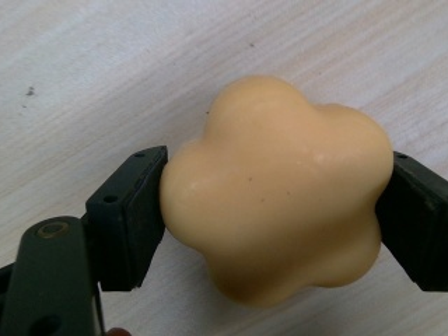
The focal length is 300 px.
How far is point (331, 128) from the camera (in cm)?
7.7
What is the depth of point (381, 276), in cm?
12.0
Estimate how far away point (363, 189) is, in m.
0.079
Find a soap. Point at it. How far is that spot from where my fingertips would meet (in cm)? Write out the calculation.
Where the fingertips would meet: at (274, 185), depth ≈ 11.2 cm
Soap: at (273, 184), depth ≈ 7.4 cm
Ahead = object depth − fingertip depth = 7.4 − 11.2 = -3.8 cm
Right of the fingertips ≈ -0.4 cm
Down from the fingertips ≈ -0.3 cm
Straight-line distance = √(ahead² + right² + down²) = √((-3.8)² + (-0.4)² + (-0.3)²) = 3.8 cm
